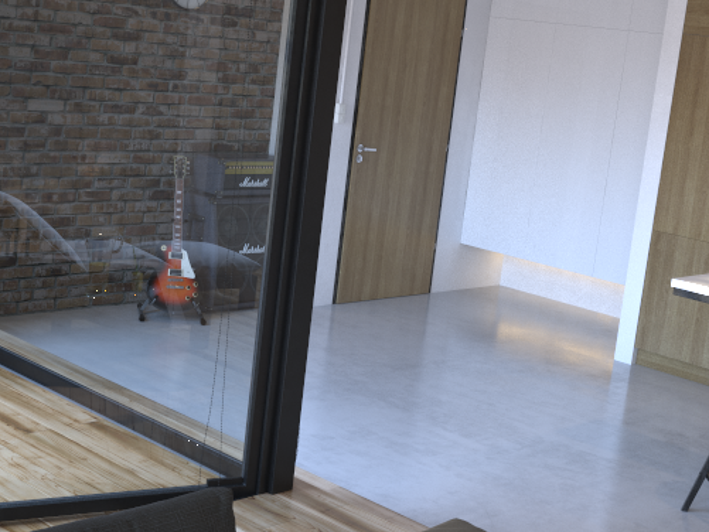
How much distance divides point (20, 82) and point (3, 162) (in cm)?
24

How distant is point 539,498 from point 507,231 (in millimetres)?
3864

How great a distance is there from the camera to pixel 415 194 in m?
8.64

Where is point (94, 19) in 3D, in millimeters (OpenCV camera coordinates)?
(-776, -736, 3724)

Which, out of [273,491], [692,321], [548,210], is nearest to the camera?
[273,491]

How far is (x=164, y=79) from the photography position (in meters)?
3.87

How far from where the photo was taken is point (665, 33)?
730cm

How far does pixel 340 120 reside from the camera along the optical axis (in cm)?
792

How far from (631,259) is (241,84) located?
4.12 meters

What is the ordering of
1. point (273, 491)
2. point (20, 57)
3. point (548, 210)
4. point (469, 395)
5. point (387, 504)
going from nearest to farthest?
point (20, 57) → point (273, 491) → point (387, 504) → point (469, 395) → point (548, 210)

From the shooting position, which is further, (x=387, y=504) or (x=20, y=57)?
(x=387, y=504)

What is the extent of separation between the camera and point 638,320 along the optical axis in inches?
297

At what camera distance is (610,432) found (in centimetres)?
620

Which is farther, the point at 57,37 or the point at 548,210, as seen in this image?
the point at 548,210

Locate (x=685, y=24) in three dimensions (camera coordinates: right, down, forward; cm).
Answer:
(191, -139, 720)

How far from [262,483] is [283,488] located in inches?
3.5

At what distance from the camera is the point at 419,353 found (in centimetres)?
729

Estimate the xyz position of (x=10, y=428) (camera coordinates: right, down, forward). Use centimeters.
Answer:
(-106, 50, 388)

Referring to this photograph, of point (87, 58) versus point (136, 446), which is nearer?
point (87, 58)

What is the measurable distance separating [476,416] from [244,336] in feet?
7.44

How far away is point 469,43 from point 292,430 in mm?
4977

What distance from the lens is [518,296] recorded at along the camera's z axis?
9255mm

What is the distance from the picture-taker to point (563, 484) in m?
5.38
